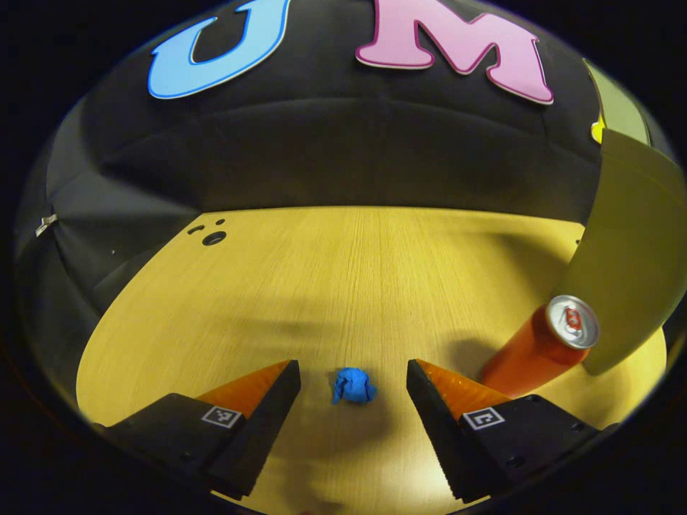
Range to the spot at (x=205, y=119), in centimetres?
28.6 cm.
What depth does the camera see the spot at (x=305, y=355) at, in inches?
8.3 in.
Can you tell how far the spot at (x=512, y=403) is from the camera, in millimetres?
59 mm.
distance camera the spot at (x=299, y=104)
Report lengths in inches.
11.3 in.
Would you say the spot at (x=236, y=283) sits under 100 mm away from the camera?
No.
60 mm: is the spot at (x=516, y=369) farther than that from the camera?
Yes.
